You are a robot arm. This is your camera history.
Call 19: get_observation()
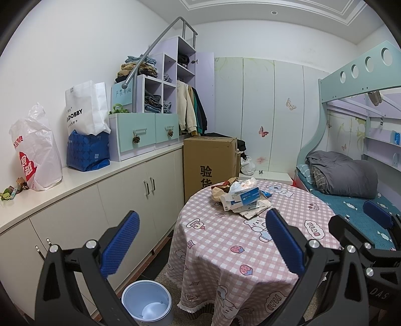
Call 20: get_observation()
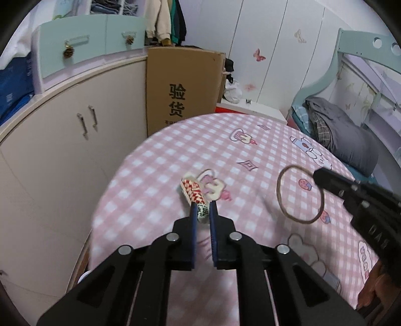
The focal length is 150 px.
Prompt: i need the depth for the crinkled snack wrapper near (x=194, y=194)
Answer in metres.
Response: 0.16 meters

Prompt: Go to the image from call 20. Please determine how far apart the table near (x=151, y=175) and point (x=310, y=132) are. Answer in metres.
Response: 1.36 meters

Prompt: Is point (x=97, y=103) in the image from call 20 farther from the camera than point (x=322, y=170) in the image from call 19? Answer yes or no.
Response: no

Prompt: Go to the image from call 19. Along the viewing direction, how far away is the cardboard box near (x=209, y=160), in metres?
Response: 1.34 meters

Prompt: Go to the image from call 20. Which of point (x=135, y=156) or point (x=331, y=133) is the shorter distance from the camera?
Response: point (x=135, y=156)

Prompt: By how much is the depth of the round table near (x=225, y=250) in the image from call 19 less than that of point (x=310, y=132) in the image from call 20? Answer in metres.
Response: 0.74 meters

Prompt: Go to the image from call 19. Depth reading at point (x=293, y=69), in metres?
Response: 1.40 meters

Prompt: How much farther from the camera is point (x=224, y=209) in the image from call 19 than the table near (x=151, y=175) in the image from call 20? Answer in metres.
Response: 0.27 meters

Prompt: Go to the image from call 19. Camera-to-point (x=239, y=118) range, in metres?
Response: 1.82 meters

